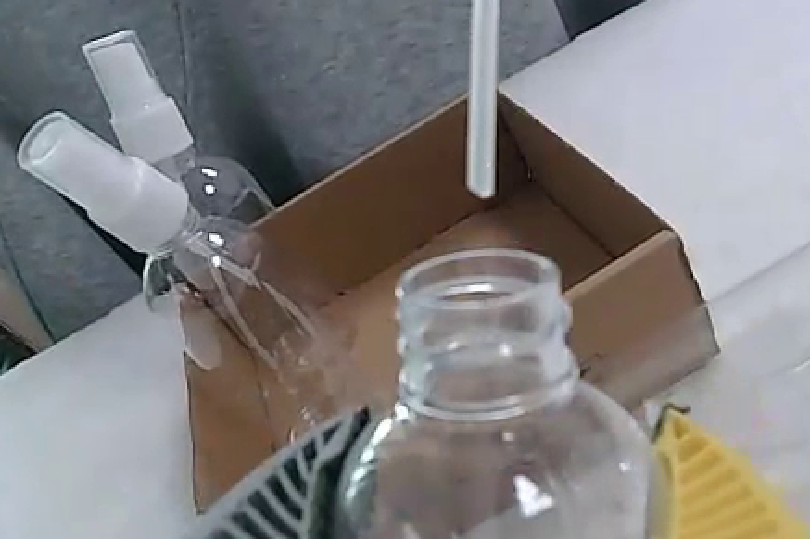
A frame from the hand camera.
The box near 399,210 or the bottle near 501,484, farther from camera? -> The farther one is the box.
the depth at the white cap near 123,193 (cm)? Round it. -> Roughly 23cm from the viewpoint.
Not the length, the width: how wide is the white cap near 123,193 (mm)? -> It measures about 18mm.
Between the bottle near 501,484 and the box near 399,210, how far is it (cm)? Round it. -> Roughly 27cm.
